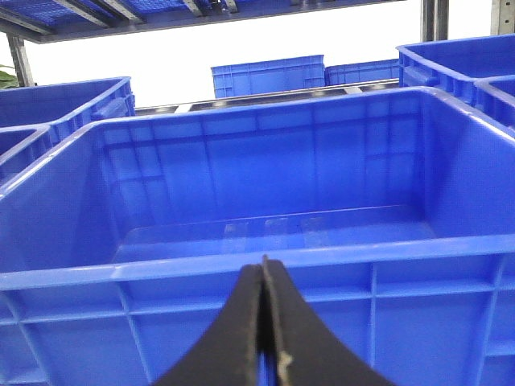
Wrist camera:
- Give the lateral move that would center the gripper on the blue bin at pixel (378, 192). [metres] Round it.
- 0.16 metres right
- How much further along its pointing direction must the tool tip go to reach the level of the blue bin at pixel (378, 192)? [metres] Round it.
- 0.39 metres
